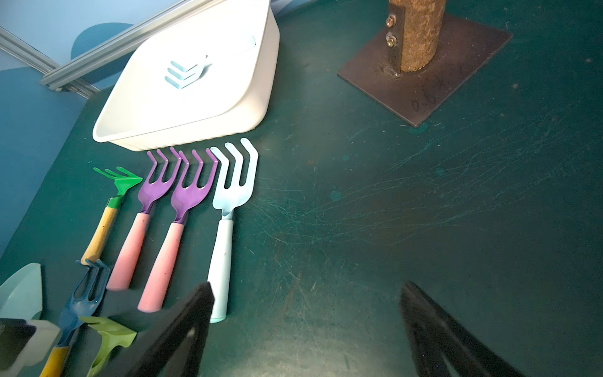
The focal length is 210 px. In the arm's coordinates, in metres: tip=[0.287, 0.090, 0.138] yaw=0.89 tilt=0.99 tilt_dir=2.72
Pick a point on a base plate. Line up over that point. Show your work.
Base plate: pixel (413, 93)
Where the gripper would land: (350, 299)
Gap right in the image ≈ 0.100 m
Gap up in the image ≈ 0.211 m
Image right, in the arm's axes = (cos(yaw), sin(yaw)) = (cos(0.89), sin(0.89)) = (0.629, 0.777)
Image up, in the arm's axes = (-sin(yaw), cos(yaw)) = (-0.777, 0.629)
Move = gap right × image right + gap up × image up = 0.100 × (0.629, 0.777) + 0.211 × (-0.777, 0.629) = (-0.101, 0.210) m
Target = tip + move = (0.287, 0.090) + (-0.101, 0.210) = (0.186, 0.300) m
Distance to move = √((-0.101)² + 0.210²) = 0.233 m
Lined up before the move (within 0.02 m)? 0.233 ≥ 0.02, so no
